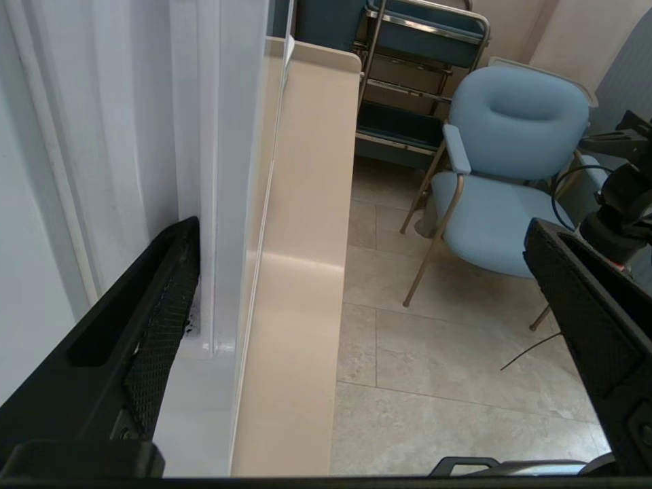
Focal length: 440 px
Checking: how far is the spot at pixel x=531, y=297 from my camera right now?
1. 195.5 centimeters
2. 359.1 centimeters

1

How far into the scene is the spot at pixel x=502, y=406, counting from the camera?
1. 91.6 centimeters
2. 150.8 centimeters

2

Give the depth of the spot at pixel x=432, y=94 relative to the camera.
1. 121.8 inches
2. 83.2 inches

2

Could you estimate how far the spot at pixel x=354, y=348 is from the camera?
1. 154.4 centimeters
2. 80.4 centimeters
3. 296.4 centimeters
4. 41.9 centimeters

1

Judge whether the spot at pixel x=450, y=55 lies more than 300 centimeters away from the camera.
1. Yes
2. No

2

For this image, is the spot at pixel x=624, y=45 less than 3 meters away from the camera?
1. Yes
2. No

1

